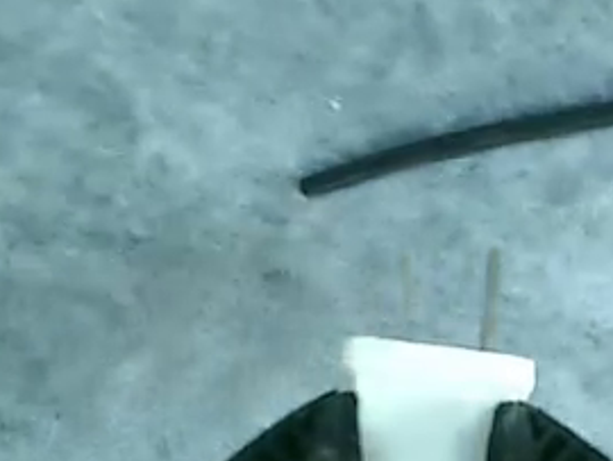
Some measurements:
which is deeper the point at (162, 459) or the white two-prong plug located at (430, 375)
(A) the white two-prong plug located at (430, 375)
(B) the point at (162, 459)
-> B
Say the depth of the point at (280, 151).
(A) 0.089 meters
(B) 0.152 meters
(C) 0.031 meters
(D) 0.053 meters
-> B
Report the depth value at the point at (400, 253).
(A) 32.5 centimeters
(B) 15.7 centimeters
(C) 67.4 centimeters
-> B
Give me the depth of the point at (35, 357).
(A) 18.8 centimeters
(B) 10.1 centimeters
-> A
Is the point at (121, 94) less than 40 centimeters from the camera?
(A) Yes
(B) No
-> A
